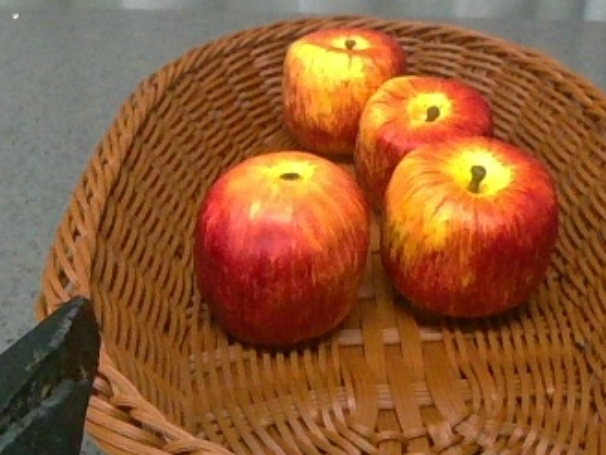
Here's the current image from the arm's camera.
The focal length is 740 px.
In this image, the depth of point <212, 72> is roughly 0.408 m.
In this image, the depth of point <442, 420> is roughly 0.265 m.
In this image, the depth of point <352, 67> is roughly 0.373 m.
